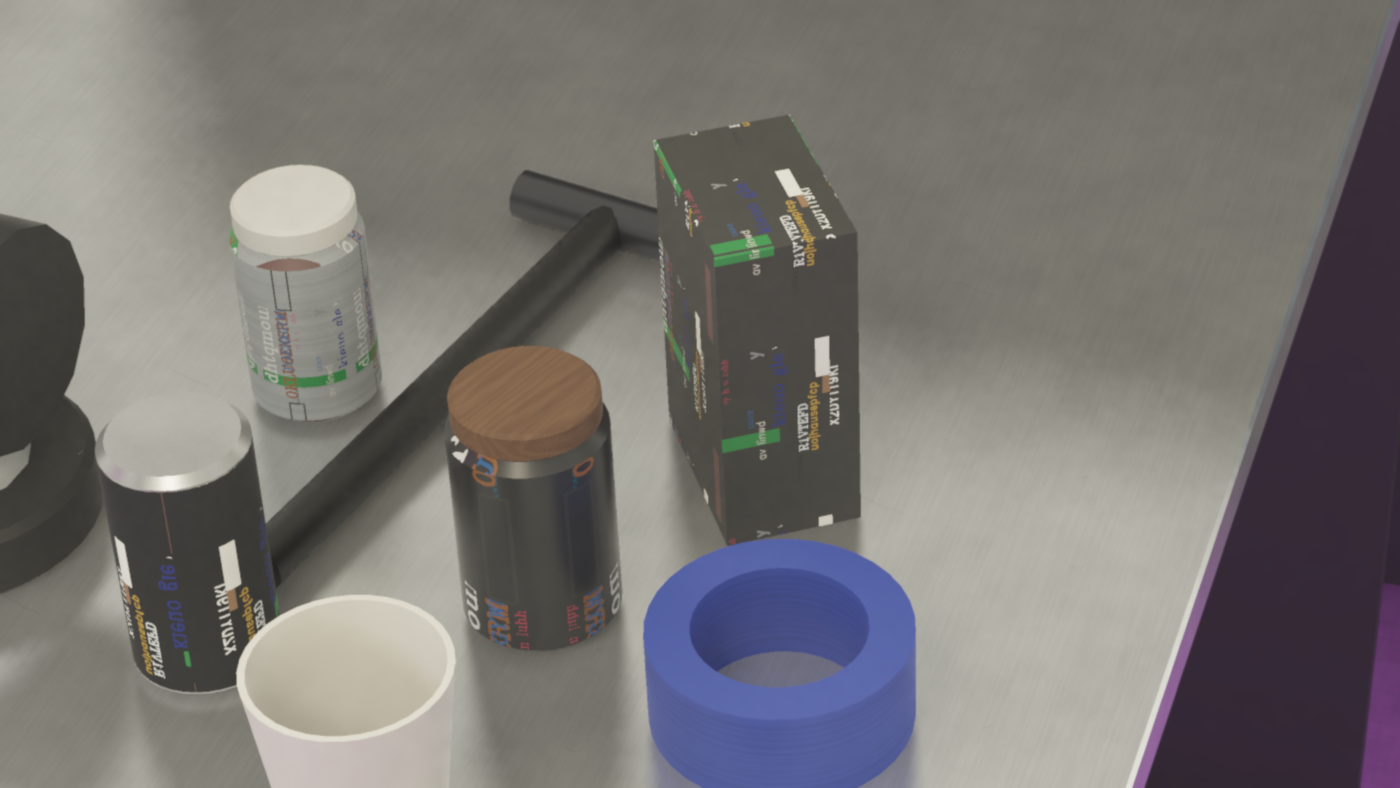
Query: what depth is the point at (312, 671) at
(a) 0.66m (b) 1.36m
Result: b
Query: What is the distance between the camera and the box at (760, 327)?
(a) 0.31m (b) 0.14m (c) 1.46m (d) 0.67m
Result: c
Query: What's the depth of the hammer at (499, 327) in this frame?
(a) 1.63m (b) 2.91m
Result: a
Query: How much distance separates the camera from the jar at (305, 293)?
(a) 0.73m (b) 0.34m (c) 0.16m (d) 1.56m
Result: d
Query: What depth does the camera see the point at (840, 616) at?
(a) 2.71m (b) 1.45m
Result: b
Query: From the camera's point of view, which is nearer: the point at (55, 524) or the point at (230, 186)?
(a) the point at (230, 186) (b) the point at (55, 524)
Result: b
